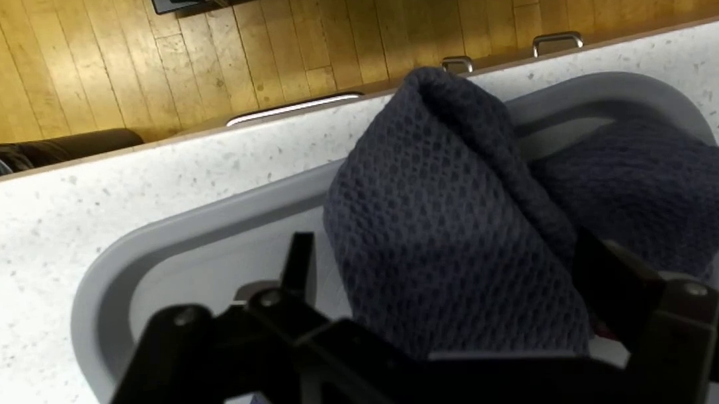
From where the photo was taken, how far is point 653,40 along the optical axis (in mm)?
218

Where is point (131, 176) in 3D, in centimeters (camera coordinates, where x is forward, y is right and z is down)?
(21.7, -10.3, -1.2)

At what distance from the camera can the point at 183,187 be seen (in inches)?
8.66

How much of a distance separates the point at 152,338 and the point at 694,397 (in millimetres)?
97

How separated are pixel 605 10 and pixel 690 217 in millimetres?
1027

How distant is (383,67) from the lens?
1.054 m

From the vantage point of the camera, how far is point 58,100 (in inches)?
40.36

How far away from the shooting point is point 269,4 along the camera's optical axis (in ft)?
3.281

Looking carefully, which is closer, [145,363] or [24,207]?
[145,363]

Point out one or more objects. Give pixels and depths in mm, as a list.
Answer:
- tray (205,266): 228 mm
- dark grey cloth (446,226): 171 mm

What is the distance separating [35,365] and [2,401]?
2.7 cm

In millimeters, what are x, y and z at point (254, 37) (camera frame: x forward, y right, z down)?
(1018, -224, -350)

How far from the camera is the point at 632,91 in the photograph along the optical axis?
8.08 inches

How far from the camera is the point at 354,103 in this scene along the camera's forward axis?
217 millimetres

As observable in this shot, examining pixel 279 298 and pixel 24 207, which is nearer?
pixel 279 298

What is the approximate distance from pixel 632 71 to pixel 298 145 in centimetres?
15.6

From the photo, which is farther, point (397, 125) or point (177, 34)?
point (177, 34)

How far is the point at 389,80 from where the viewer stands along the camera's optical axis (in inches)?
41.83
